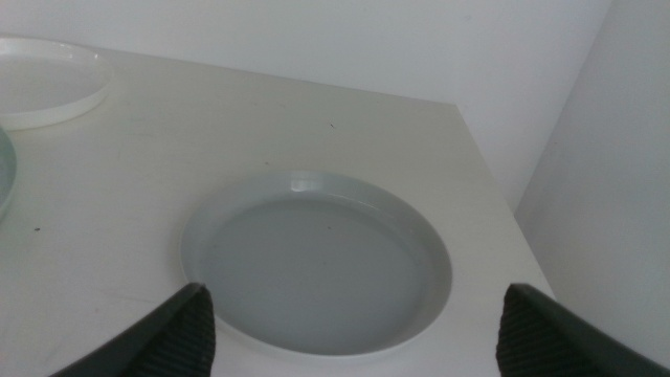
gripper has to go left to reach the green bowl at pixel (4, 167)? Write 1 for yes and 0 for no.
1
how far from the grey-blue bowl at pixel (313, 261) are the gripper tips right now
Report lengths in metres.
~0.224 m.
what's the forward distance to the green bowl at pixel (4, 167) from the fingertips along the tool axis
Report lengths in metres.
~0.251 m.
